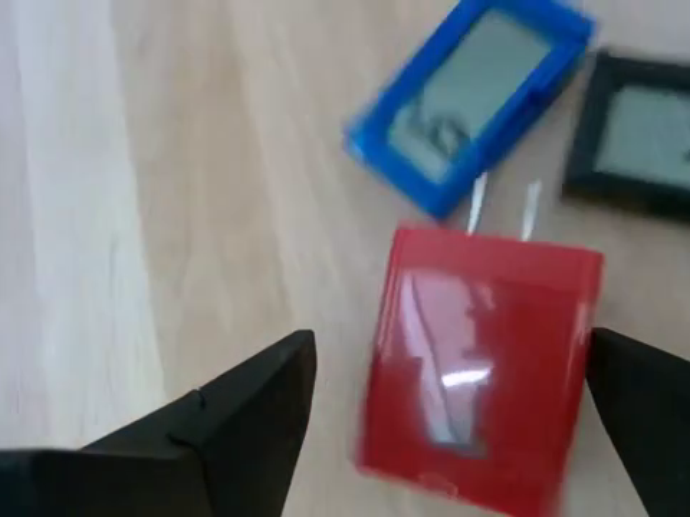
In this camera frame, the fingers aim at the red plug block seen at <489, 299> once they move up.
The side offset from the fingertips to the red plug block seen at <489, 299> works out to 7 mm to the right.
